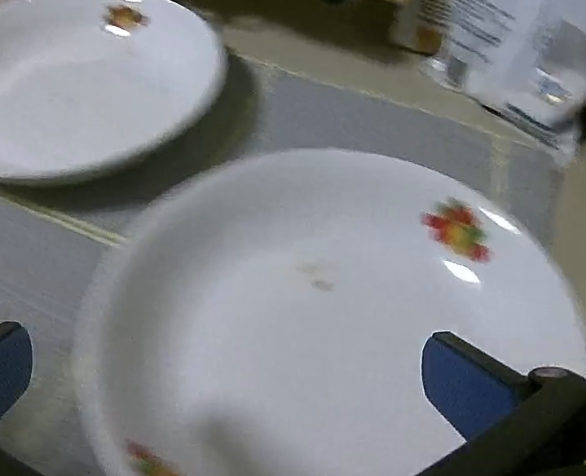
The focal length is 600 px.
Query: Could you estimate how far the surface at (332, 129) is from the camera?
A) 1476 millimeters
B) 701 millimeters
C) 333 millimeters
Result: C)
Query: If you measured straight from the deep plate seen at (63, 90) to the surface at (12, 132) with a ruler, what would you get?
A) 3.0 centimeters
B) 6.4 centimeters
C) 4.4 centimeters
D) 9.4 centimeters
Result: C)
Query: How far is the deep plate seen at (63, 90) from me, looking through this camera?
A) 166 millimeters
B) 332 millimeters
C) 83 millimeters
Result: B)
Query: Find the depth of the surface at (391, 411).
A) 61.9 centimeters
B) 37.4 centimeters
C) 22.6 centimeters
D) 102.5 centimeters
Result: C)
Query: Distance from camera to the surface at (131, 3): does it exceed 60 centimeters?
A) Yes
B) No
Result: B)
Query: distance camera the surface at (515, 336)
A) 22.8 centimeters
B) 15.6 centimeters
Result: A)
